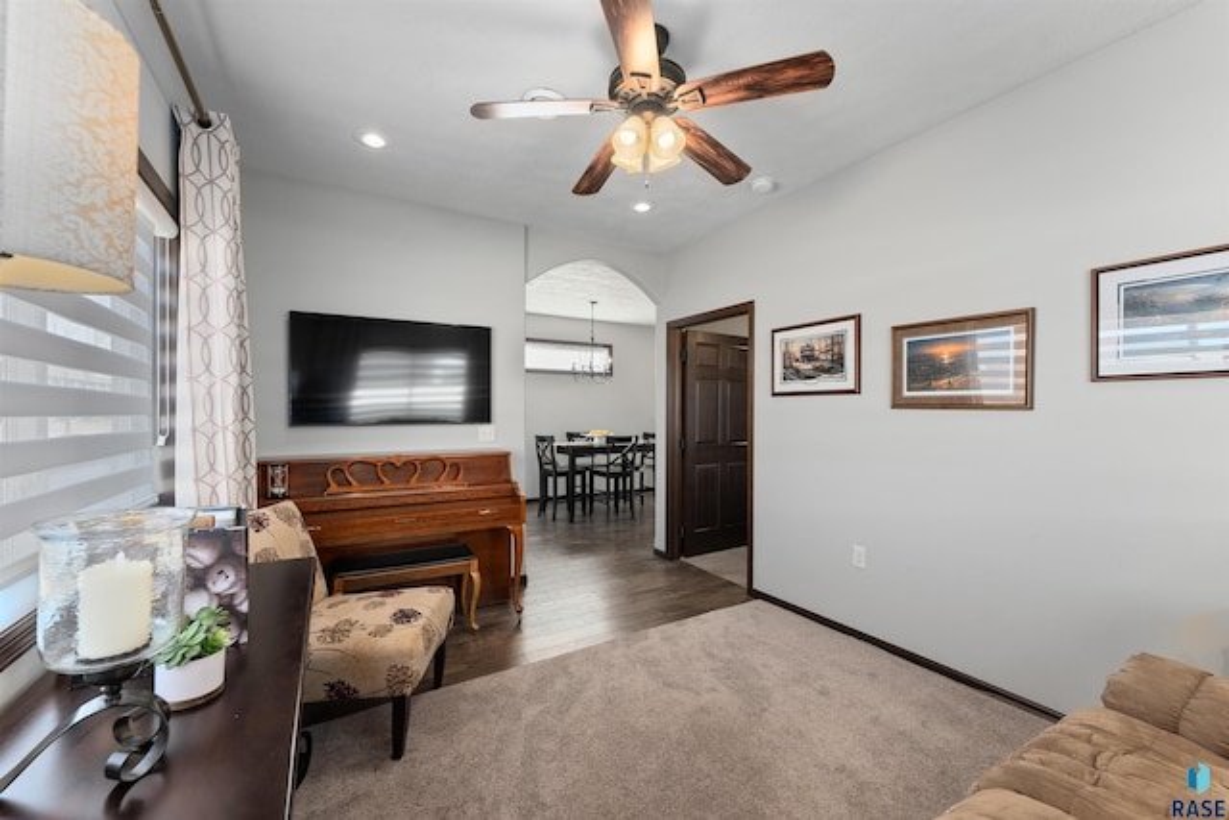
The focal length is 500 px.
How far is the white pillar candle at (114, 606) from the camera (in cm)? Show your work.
Endpoints: (118, 553), (118, 656)
Physical span ≈ 15.3 cm
Span in pixels = 656 - 553 = 103 px
Distance = focal length · physical span / span in pixels = 500 · 15.3 / 103 = 74.3 cm
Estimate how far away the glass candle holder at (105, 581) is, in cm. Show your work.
Endpoints: (103, 511), (103, 671)
Physical span ≈ 23.5 cm
Span in pixels = 671 - 511 = 160 px
Distance = focal length · physical span / span in pixels = 500 · 23.5 / 160 = 73.4 cm
